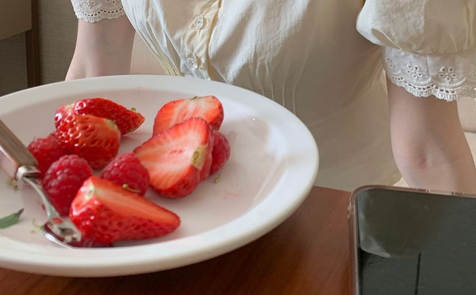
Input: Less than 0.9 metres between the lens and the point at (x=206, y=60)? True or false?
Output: True.
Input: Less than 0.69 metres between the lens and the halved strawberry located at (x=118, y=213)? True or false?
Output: True.
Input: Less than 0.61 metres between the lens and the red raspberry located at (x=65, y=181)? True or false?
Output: True.
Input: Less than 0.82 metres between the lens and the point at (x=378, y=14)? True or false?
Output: True.
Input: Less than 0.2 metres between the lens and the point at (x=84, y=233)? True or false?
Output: False.
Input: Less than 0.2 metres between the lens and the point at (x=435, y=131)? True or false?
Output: False.
